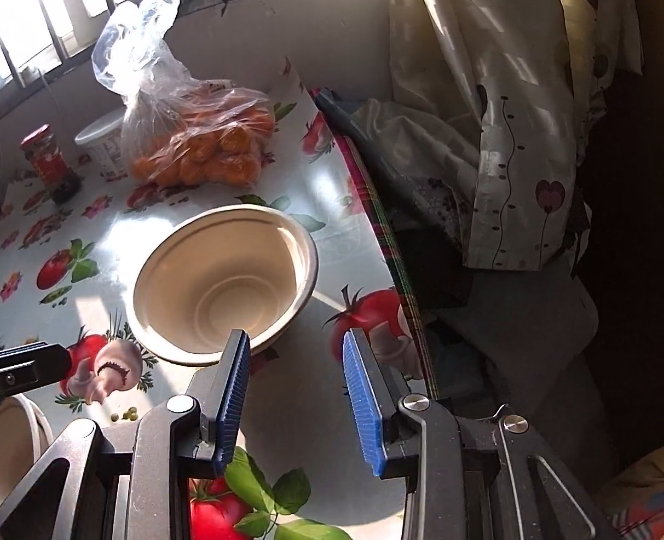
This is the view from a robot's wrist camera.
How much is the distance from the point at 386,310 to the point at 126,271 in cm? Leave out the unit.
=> 25.6
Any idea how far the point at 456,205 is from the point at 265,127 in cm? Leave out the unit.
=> 29.0
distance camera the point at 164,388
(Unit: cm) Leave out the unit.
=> 21.1
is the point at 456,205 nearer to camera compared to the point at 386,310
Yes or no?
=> no
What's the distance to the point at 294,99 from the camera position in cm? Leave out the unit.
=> 45.7
